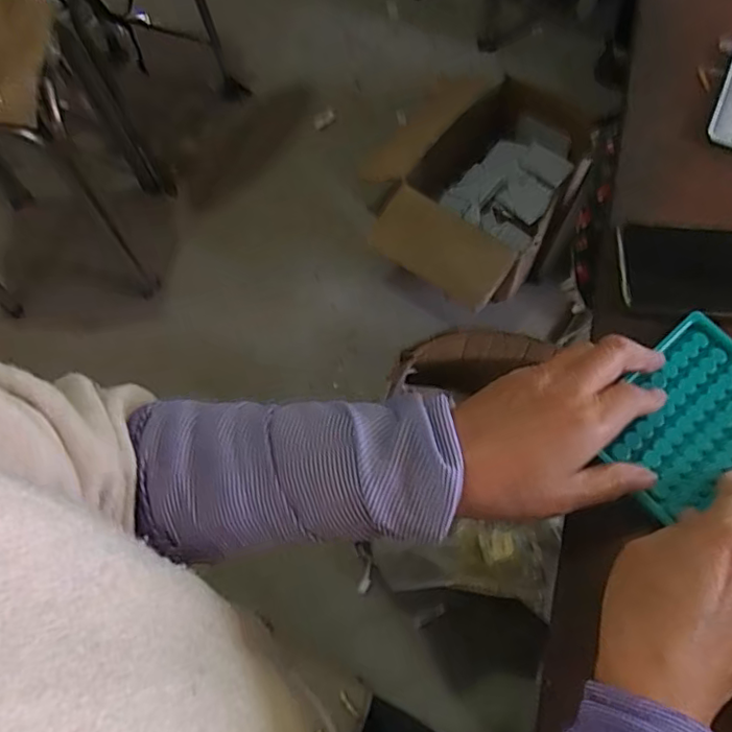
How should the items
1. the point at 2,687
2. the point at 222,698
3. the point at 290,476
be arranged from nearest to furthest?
the point at 2,687
the point at 222,698
the point at 290,476

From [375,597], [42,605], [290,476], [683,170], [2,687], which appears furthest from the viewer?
[375,597]

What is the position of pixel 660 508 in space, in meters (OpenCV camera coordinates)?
(0.180, 0.087, 0.363)

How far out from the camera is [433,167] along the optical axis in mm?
1326

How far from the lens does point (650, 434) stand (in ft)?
1.264

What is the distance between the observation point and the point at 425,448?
0.323m

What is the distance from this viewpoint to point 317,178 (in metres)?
1.563

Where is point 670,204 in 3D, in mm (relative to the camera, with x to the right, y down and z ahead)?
(248, -132, 484)

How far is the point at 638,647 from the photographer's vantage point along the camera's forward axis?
0.893 feet

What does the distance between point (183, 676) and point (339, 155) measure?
1.462 meters

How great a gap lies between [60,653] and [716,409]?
384 millimetres

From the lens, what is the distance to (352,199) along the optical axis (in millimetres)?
1492

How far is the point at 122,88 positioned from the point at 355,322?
813 millimetres

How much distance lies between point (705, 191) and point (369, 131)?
1218mm

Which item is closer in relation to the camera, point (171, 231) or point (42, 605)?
point (42, 605)

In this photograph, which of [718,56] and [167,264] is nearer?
[718,56]

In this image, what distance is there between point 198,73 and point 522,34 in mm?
873

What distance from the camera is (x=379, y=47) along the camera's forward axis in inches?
70.94

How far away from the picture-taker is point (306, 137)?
1578 mm

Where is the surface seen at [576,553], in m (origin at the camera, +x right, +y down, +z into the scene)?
(0.132, 0.117, 0.374)

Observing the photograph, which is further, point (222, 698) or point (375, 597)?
point (375, 597)

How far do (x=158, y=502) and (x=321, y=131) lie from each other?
1395mm

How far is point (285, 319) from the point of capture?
147.5cm
